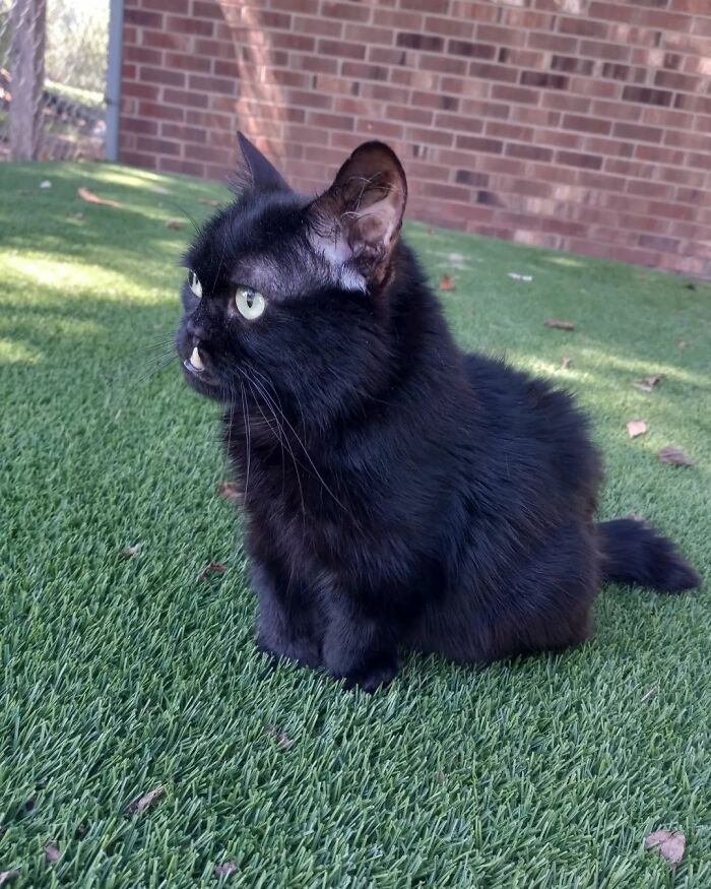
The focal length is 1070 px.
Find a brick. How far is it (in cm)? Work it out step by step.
Position in the image: (617, 111)
Opposite edges: (591, 107), (652, 121)
Apparent size = √((652 − 591)² + (121 − 107)²) = 63 px
Real size ≈ 19.0 cm
Depth = focal length × real size / apparent size = 1070 × 19.0 / 63 = 322.7 cm
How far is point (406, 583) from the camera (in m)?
1.052
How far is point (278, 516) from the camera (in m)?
1.070
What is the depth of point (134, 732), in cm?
92.9
